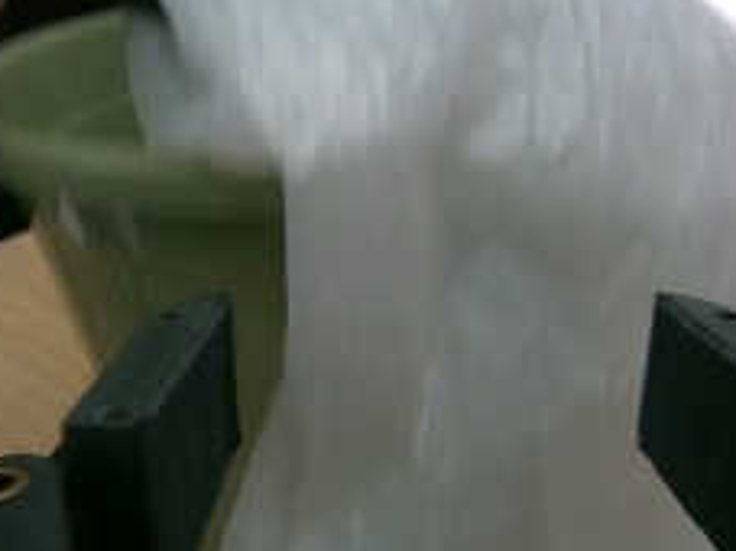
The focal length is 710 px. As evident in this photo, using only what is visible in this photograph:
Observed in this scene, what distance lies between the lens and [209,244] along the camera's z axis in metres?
0.15

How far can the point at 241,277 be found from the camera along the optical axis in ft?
0.53

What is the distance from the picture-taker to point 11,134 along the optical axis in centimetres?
15.4

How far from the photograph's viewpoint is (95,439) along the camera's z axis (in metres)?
0.07

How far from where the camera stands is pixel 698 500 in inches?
3.51

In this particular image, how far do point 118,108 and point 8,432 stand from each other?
0.634 feet

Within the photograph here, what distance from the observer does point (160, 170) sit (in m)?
0.14

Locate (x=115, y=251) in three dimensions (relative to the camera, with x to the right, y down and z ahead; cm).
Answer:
(-5.7, -0.5, 15.9)

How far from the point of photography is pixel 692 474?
9.1 cm

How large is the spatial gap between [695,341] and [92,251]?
128 millimetres

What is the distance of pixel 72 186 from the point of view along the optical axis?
0.14 metres

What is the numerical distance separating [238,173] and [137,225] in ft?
0.09

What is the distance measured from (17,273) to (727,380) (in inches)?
20.53

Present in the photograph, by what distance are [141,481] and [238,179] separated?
85 millimetres

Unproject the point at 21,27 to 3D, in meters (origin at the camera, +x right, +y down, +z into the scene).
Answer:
(-0.575, -0.411, 1.184)

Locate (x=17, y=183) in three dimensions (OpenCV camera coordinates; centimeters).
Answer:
(-7.5, -2.0, 15.2)

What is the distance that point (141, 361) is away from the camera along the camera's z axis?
0.08m
